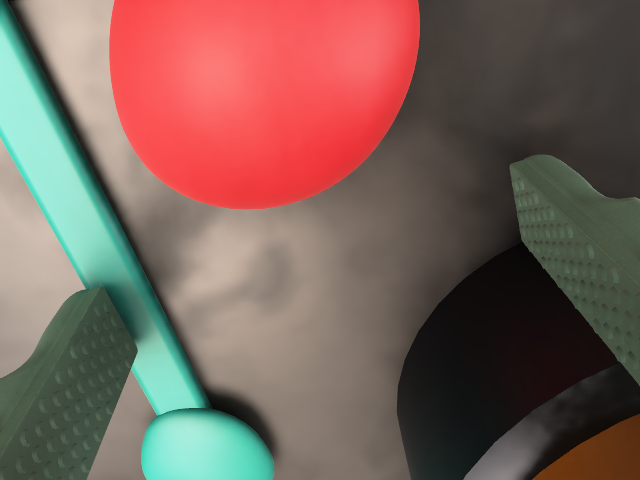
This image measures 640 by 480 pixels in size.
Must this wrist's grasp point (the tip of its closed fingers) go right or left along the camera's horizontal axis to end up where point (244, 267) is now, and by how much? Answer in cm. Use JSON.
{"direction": "left", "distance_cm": 1.8}

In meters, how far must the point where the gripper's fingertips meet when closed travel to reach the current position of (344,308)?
0.02

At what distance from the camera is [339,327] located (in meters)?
0.17

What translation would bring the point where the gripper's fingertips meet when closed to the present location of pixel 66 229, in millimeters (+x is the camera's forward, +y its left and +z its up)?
(-4, 61, 9)

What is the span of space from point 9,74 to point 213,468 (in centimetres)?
12.0

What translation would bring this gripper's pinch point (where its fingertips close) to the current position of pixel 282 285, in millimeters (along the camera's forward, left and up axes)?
(13, 8, -7)

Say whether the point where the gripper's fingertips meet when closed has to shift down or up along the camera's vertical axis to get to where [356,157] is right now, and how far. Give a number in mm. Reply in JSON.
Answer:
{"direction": "up", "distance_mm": 20}

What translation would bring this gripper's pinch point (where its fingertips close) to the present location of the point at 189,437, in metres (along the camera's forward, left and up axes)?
(0.022, 0.036, -0.052)

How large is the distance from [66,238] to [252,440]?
3.15 inches

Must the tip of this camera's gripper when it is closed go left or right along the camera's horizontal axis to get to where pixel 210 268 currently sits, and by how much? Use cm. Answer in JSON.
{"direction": "left", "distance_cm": 2.8}

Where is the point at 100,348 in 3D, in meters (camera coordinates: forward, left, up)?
(0.137, 0.052, -0.026)

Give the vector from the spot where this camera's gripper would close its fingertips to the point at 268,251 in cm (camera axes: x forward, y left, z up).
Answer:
(0.8, 1.2, 0.3)

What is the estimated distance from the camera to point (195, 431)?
16.8 centimetres

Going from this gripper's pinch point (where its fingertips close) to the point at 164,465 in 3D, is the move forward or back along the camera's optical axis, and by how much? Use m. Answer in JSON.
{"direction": "forward", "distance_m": 0.026}

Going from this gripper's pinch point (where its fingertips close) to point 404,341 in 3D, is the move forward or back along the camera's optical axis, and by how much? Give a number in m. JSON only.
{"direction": "forward", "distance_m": 0.023}

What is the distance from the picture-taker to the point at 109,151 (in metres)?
0.14

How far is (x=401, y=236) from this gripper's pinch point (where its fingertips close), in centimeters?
2.6

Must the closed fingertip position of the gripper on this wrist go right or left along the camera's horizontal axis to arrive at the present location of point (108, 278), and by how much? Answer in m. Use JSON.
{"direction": "left", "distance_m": 0.053}

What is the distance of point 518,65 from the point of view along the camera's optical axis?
0.442 ft
